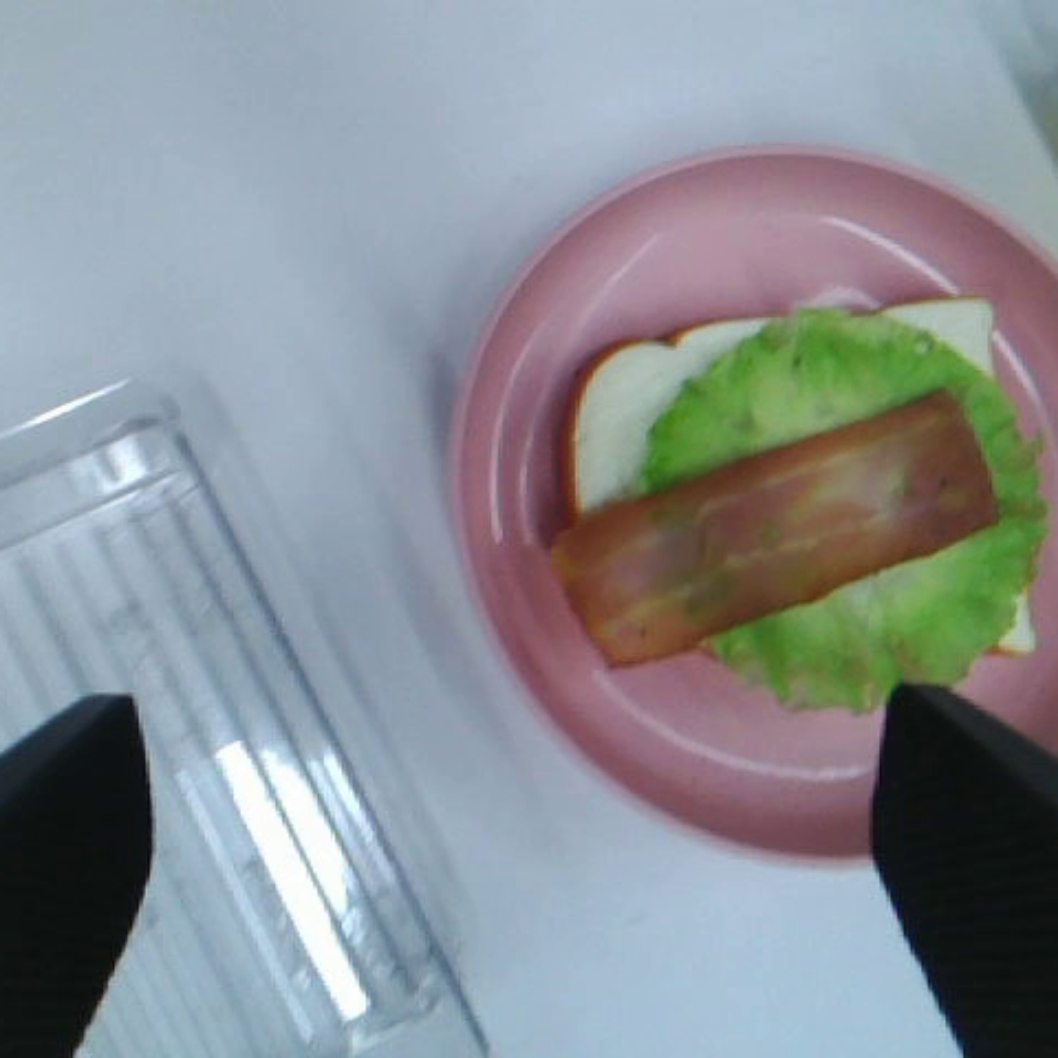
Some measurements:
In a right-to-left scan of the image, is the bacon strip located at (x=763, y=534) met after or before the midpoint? before
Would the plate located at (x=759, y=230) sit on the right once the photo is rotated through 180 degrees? no
